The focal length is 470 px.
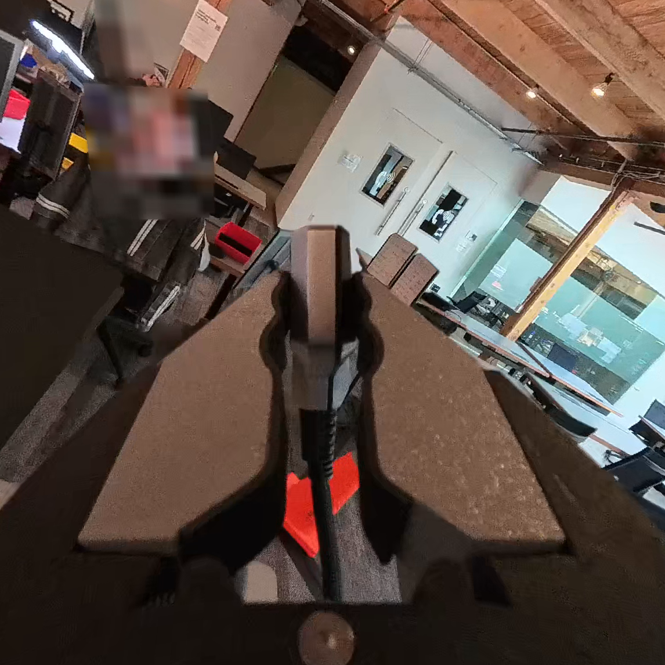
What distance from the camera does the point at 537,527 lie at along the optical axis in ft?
0.221

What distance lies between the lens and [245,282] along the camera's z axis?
73.28 inches

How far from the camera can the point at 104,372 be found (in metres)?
2.220

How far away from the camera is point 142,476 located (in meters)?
0.072

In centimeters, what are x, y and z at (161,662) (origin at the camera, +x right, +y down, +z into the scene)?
(-1.8, 3.4, 4.9)

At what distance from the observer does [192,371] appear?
93 mm

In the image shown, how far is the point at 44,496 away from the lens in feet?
0.225

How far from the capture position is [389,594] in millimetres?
2131

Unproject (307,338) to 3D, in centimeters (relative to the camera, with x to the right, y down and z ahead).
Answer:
(-0.7, 0.1, 12.3)

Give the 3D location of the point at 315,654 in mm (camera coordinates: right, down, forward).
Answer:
(-2, 35, 52)

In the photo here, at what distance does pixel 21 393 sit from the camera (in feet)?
1.464

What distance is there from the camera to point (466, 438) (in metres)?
0.080
